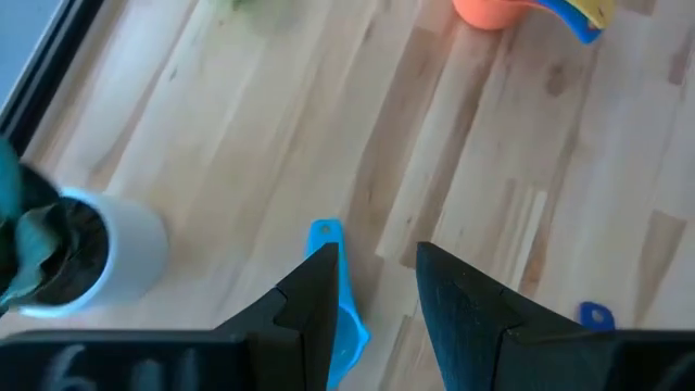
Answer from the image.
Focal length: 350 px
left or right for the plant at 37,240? Left.
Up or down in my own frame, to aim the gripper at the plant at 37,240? Down.
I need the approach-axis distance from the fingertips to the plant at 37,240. Roughly 3.3 inches.
